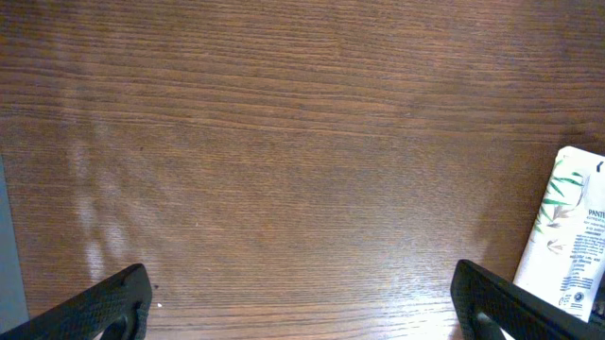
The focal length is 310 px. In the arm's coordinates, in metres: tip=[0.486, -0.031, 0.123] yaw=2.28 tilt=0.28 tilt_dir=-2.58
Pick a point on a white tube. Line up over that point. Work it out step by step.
White tube: pixel (561, 265)
Where the gripper would land: (294, 185)
Error right in the image ≈ 0.194 m
Error up in the image ≈ -0.055 m
Image right, in the arm's axes = (cos(yaw), sin(yaw)) = (cos(2.28), sin(2.28)) = (-0.651, 0.759)
Image up, in the arm's axes = (-sin(yaw), cos(yaw)) = (-0.759, -0.651)
Move = error right × image right + error up × image up = 0.194 × (-0.651, 0.759) + (-0.055) × (-0.759, -0.651) = (-0.085, 0.183) m
Target = tip + move = (0.486, -0.031) + (-0.085, 0.183) = (0.401, 0.152) m
Length of the move = √((-0.085)² + 0.183²) = 0.202 m
Lined up before moving (within 0.02 m)? 0.202 ≥ 0.02, so no
